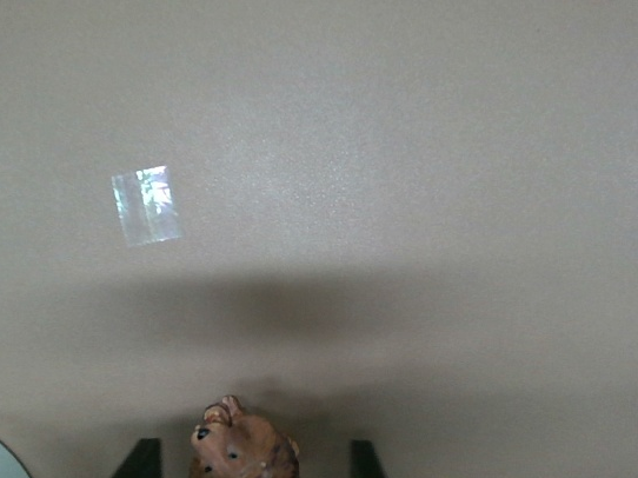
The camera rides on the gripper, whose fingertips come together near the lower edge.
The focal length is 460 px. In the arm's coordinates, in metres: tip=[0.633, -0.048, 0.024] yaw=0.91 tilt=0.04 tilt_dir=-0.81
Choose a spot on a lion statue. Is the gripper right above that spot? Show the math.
Lion statue: at (244, 472)
Spot straight below the gripper: (255, 460)
Gap right in the picture ≈ 0.000 m
Gap up in the picture ≈ 0.014 m, after correcting for the viewing angle (in raw pixels, the point is below the landing spot)
Picture right, in the arm's axes = (cos(yaw), sin(yaw)) = (cos(0.91), sin(0.91)) = (0.614, 0.790)
Picture up, in the arm's axes = (-sin(yaw), cos(yaw)) = (-0.790, 0.614)
Move = gap right · picture right + gap up · picture up = 0.000 · (0.614, 0.790) + 0.014 · (-0.790, 0.614) = (-0.011, 0.009) m
New position = tip + move = (0.633, -0.048) + (-0.011, 0.009) = (0.622, -0.039) m
Length of the move = √((-0.011)² + 0.009²) = 0.014 m
Lined up (within 0.02 m)? 0.014 < 0.02, so yes
